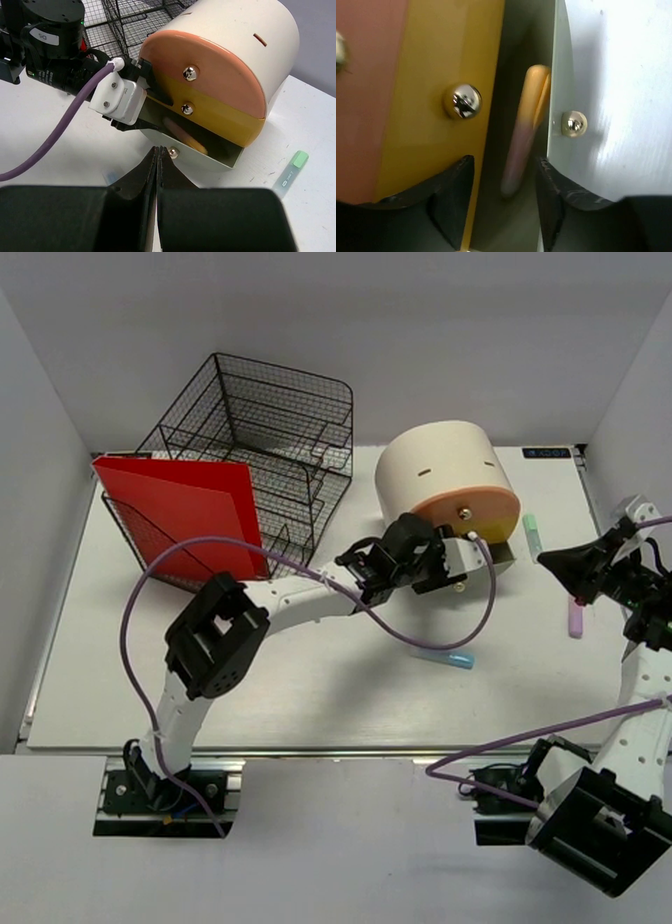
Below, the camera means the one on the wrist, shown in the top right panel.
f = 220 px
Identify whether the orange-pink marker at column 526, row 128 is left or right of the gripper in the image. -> right
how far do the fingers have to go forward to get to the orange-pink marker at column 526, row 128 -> 0.8 in
